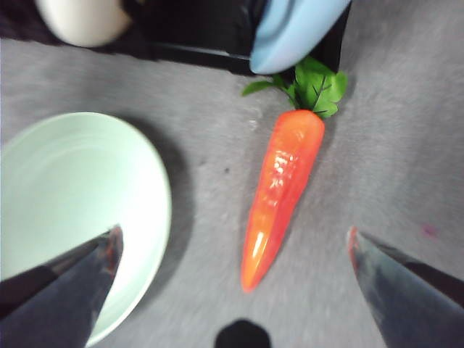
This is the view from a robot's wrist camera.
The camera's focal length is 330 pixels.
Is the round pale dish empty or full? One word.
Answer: Empty
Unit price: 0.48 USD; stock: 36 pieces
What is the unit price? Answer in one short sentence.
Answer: The unit price is 0.48 USD.
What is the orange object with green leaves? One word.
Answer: Carrot
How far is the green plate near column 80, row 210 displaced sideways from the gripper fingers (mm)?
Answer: Left 143mm.
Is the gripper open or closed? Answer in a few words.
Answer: The gripper is open.
